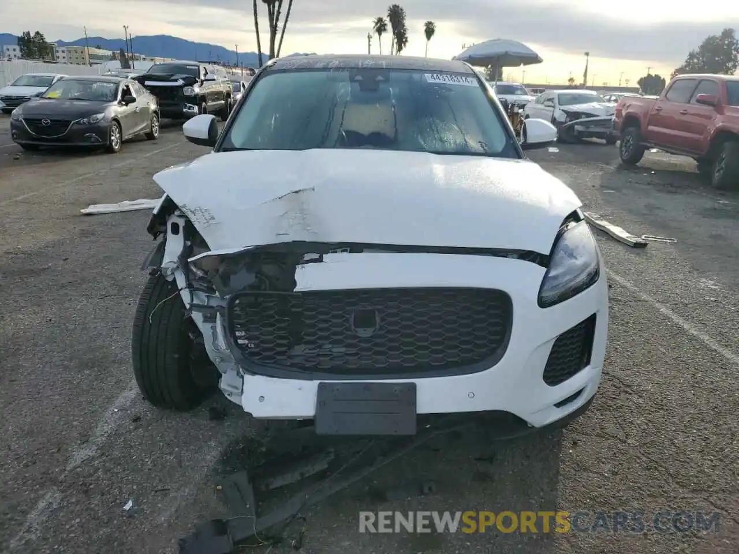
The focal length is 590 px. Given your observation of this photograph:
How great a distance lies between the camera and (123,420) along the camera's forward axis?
9.34ft

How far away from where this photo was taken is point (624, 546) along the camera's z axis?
7.08 ft

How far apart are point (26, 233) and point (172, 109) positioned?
12355mm

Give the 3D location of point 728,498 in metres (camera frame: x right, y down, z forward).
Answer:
(1.47, 0.91, 2.40)

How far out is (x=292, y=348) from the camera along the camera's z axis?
2107mm

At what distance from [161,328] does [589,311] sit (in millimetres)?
1802

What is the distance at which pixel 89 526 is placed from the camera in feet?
7.14

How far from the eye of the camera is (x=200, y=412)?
2.91 meters

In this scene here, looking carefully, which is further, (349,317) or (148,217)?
(148,217)

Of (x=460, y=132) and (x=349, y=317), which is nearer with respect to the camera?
(x=349, y=317)

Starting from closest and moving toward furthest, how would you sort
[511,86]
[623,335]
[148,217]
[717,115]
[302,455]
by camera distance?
[302,455] → [623,335] → [148,217] → [717,115] → [511,86]

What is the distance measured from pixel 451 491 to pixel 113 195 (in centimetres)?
718

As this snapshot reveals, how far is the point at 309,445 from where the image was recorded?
2455 millimetres

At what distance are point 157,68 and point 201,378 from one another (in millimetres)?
17769

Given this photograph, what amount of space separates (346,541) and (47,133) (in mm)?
11462

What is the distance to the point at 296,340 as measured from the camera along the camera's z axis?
6.88ft

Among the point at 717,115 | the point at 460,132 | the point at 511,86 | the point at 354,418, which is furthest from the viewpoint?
the point at 511,86

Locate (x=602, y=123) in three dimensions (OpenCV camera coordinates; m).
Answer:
(6.55, -4.32, 16.48)

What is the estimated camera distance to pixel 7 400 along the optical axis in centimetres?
299

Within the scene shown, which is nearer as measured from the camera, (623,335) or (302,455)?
(302,455)

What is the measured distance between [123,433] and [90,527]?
62 centimetres

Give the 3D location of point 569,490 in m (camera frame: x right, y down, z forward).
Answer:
(0.83, 0.89, 2.43)

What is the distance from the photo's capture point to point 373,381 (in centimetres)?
201
